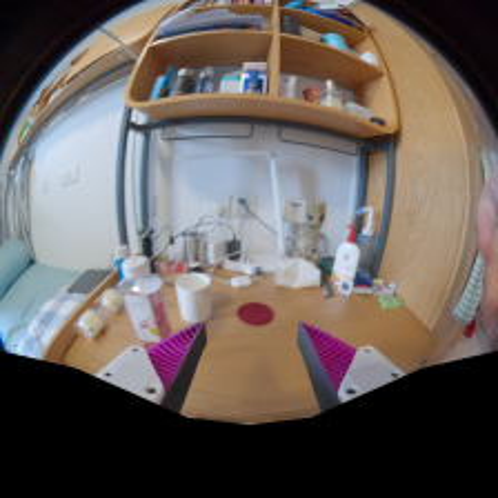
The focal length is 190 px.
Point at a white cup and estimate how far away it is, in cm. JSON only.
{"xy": [194, 296], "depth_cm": 36.7}
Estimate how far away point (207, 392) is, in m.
0.226
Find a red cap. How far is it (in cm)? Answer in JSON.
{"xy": [352, 234], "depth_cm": 52.3}
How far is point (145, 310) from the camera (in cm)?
21.6
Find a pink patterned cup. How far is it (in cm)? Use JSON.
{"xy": [145, 307], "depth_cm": 21.5}
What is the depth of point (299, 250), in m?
0.678
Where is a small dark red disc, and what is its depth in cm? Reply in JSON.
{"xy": [256, 314], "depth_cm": 42.7}
